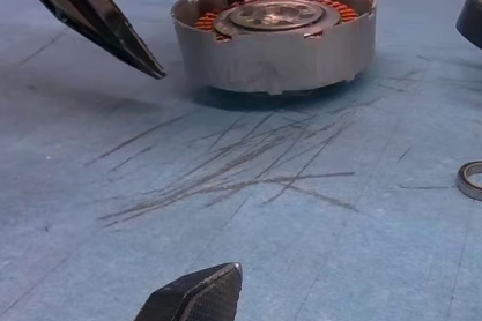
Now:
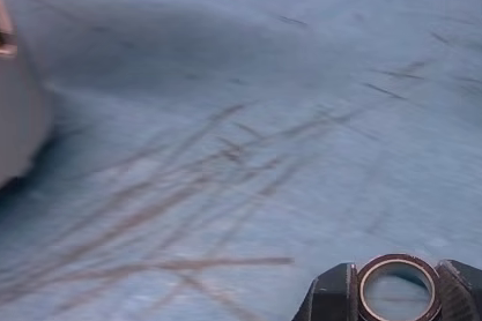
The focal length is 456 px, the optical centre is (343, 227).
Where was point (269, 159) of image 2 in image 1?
[323, 126]
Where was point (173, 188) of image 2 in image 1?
[261, 143]
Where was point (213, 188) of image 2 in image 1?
[289, 142]
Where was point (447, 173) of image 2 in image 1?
[445, 127]
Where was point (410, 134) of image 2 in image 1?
[415, 109]
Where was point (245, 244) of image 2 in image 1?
[320, 167]
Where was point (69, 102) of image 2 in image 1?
[168, 103]
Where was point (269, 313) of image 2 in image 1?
[347, 198]
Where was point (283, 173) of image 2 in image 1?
[335, 132]
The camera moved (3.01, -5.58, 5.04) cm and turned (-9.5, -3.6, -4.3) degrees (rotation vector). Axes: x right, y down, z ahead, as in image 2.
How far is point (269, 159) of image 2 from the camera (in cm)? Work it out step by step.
In image 1: (323, 126)
Lens distortion: small
With the camera's turn undone = (323, 126) rotated by (9.5, 3.6, 4.3) degrees = (362, 43)
Shift in y = 43 - 159 = -116 px
Pixels from centre = 43 - 227 = -184 px
Depth = (focal length * move down - pixels from centre * move ahead) / shift = (456 * (-5.58) - (-184) * 5.04) / (-116) = (-2544.48 - (-927.36)) / (-116) = -1617.12 / (-116) = 13.9 cm
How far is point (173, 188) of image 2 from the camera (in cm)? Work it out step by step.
In image 1: (261, 143)
Lens distortion: small
With the camera's turn undone = (261, 143) rotated by (9.5, 3.6, 4.3) degrees = (297, 58)
Shift in y = 58 - 188 = -130 px
Pixels from centre = 58 - 227 = -169 px
Depth = (focal length * move down - pixels from centre * move ahead) / shift = (456 * (-5.58) - (-169) * 5.04) / (-130) = (-2544.48 - (-851.76)) / (-130) = -1692.72 / (-130) = 13.0 cm
